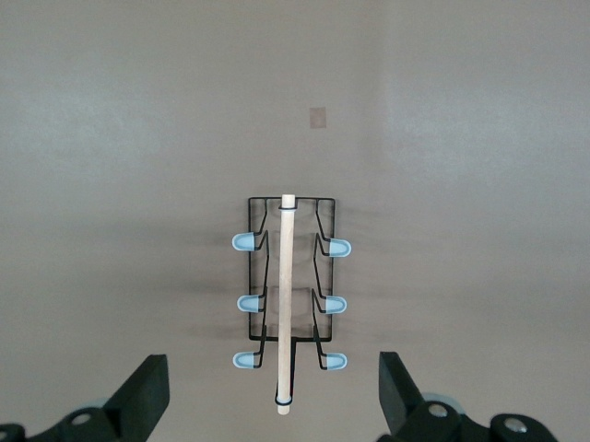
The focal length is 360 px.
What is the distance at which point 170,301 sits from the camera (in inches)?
22.62

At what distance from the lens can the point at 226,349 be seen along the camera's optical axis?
1.915ft

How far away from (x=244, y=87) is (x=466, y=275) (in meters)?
0.447

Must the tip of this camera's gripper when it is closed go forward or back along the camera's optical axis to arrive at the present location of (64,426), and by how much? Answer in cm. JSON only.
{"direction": "back", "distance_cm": 6.4}

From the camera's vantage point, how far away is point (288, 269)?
40.2 centimetres

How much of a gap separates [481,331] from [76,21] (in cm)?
78.0

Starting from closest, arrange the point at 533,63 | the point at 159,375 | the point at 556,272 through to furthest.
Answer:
the point at 159,375
the point at 533,63
the point at 556,272

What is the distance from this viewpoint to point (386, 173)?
54.0 cm

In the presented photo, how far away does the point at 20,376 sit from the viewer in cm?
59.8

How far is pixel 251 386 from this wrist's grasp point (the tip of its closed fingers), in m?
0.479

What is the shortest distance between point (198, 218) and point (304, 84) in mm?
259

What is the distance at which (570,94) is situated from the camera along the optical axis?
0.519 meters

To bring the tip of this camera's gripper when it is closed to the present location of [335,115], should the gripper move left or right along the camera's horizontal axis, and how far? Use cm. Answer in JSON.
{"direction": "right", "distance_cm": 6.5}

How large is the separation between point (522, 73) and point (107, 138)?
24.60 inches

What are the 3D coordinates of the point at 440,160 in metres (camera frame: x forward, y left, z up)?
(0.536, -0.214, 0.097)

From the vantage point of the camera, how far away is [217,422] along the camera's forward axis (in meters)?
0.602

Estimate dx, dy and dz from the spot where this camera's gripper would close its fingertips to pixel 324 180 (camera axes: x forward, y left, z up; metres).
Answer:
(0.379, -0.050, 0.129)

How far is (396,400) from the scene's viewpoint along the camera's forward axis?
12.2 cm

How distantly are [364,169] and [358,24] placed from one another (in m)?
0.209

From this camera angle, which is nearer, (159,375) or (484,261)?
(159,375)

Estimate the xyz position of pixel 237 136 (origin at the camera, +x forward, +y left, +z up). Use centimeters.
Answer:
(53.7, 9.1, 13.3)

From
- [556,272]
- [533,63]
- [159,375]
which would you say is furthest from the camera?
[556,272]

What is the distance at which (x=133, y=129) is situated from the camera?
0.538 meters

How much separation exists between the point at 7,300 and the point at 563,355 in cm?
91.0

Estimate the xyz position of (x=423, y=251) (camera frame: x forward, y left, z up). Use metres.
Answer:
(0.555, -0.196, -0.042)

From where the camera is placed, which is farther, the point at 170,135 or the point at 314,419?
the point at 314,419

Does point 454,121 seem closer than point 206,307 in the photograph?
Yes
